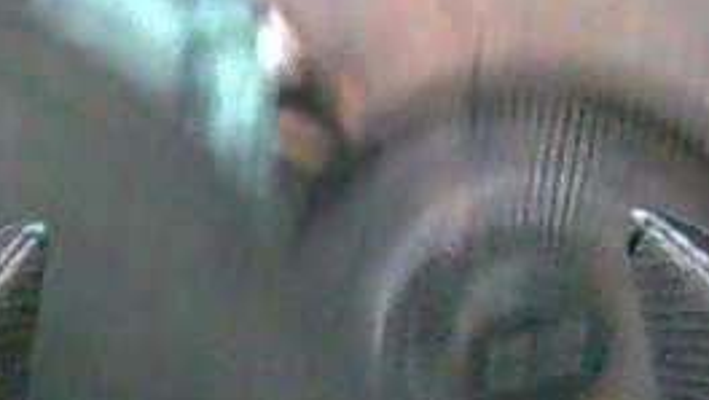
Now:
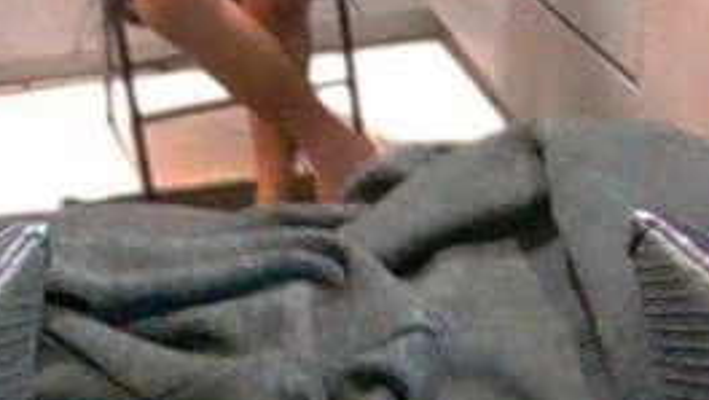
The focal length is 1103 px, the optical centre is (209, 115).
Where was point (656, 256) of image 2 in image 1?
on the gripper
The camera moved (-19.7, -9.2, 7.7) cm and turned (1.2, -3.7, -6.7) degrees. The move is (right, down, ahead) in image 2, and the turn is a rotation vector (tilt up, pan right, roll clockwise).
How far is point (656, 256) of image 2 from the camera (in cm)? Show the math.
Match in image 1: it moves with the camera, so can't triangulate
Depth by eye ≈ 10.6 cm
